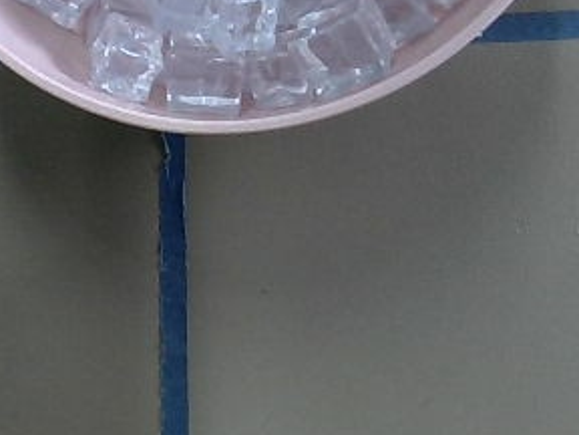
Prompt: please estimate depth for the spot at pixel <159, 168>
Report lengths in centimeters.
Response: approx. 35.0 cm

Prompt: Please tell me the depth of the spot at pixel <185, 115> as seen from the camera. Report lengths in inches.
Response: approx. 11.0 in

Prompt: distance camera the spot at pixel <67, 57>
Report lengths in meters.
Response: approx. 0.294 m

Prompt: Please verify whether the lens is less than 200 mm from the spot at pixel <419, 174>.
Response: no

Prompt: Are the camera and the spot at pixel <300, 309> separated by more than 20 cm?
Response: yes

